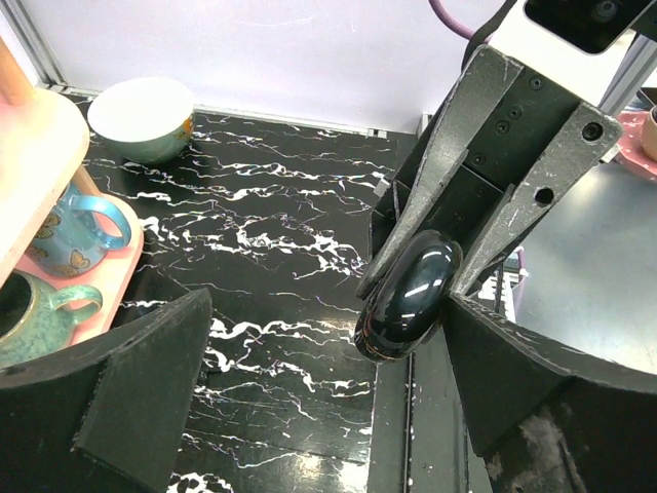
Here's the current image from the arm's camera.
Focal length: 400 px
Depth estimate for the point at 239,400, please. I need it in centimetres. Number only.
44.5

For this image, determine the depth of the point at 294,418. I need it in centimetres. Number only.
43.8

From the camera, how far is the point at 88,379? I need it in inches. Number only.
2.9

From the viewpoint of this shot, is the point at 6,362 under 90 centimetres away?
yes

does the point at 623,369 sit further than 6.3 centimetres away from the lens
yes

